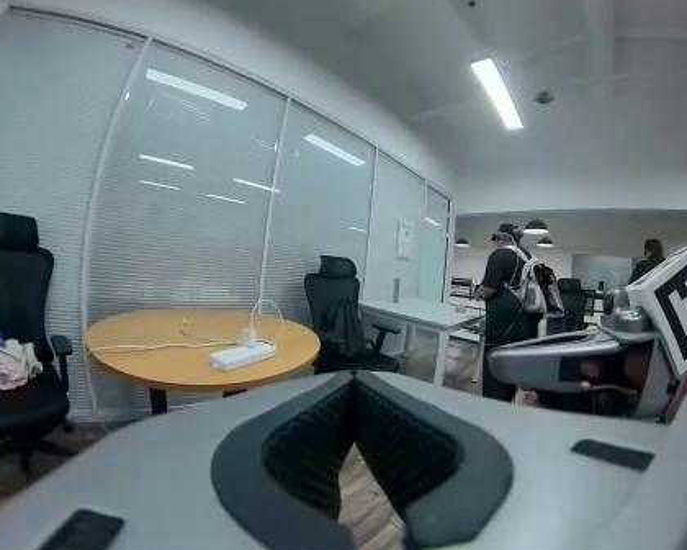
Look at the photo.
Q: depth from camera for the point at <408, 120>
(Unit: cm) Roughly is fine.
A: about 273 cm
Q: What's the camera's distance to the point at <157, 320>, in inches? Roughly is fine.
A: about 40 in
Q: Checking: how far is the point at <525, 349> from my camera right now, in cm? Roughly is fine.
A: about 16 cm
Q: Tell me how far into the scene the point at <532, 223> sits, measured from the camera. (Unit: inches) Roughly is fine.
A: about 162 in
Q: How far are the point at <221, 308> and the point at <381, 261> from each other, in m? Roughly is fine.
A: about 1.64 m
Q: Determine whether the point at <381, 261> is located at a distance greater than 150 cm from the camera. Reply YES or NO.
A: YES
